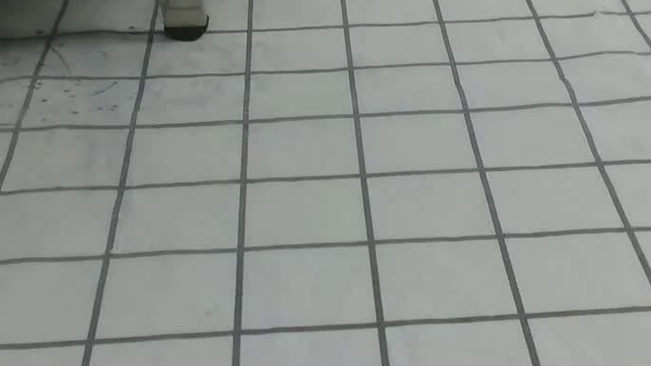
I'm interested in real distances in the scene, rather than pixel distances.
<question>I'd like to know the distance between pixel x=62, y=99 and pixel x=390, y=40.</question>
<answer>about 15.7 centimeters</answer>
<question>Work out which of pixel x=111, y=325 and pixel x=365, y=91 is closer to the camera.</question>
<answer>pixel x=111, y=325</answer>
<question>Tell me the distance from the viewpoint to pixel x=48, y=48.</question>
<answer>about 43.1 centimeters</answer>
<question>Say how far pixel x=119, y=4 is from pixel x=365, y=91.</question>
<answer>about 15.1 centimeters</answer>
